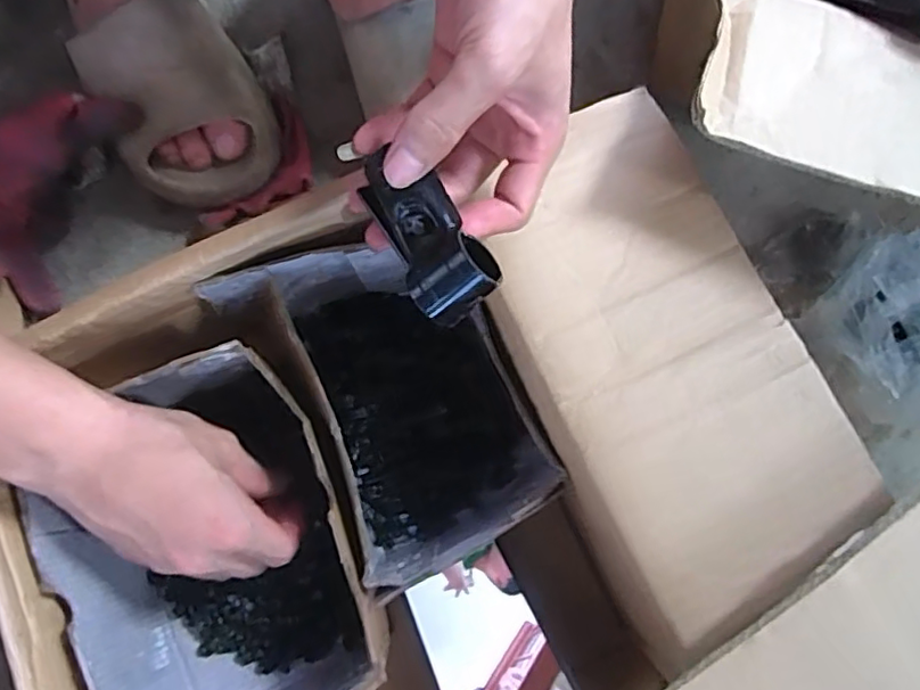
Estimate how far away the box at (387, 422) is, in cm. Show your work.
Edge pixels: (293, 255), (470, 565)
Real span ≈ 22.5 cm
Span in pixels = √((470 − 293)² + (565 − 255)²) = 357 px
Focal length ≈ 670 px
Distance = focal length × real span ÷ span in pixels = 670 × 22.5 ÷ 357 = 42.2 cm
